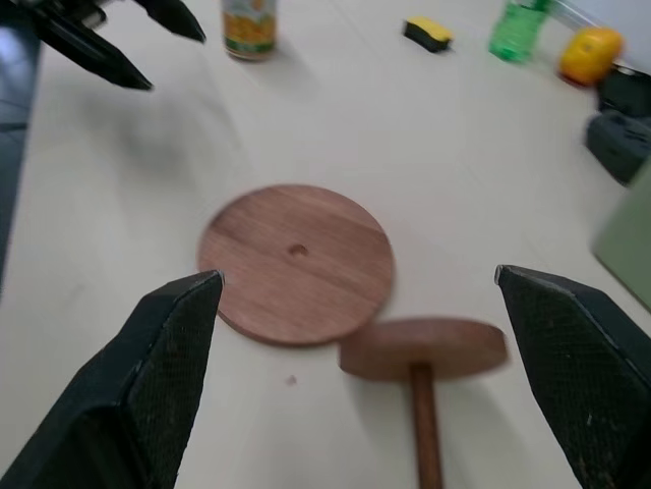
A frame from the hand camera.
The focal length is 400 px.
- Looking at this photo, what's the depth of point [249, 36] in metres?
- Approximately 0.456 metres
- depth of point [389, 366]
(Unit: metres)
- Approximately 0.212 metres
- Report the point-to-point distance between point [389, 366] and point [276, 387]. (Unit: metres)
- Approximately 0.074 metres
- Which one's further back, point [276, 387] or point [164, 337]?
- Point [276, 387]
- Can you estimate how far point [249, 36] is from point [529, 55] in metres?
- Approximately 0.409 metres
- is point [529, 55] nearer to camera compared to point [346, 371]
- Nope
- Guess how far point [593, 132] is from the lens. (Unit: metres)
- Approximately 0.442 metres
